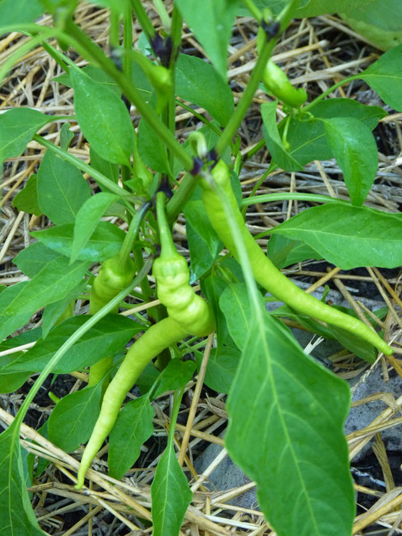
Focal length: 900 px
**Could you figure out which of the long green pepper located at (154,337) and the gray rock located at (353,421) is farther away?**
gray rock

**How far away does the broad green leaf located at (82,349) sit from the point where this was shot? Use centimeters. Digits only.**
53.0

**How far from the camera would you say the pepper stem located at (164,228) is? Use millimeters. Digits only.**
456

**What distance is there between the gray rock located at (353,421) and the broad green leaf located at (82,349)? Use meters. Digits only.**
0.214

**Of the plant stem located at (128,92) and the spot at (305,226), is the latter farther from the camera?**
Yes

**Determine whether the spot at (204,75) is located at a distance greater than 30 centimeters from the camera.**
Yes

